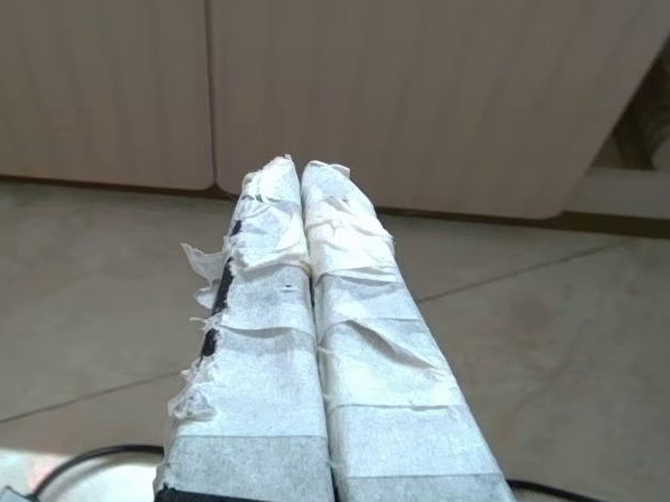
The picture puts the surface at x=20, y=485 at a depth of 0.703 m.
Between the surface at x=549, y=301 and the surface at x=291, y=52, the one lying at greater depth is the surface at x=549, y=301.
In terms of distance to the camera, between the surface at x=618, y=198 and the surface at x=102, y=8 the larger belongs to the surface at x=618, y=198.
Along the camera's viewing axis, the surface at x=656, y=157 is 0.913 m out.
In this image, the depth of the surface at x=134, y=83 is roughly 0.732 m.
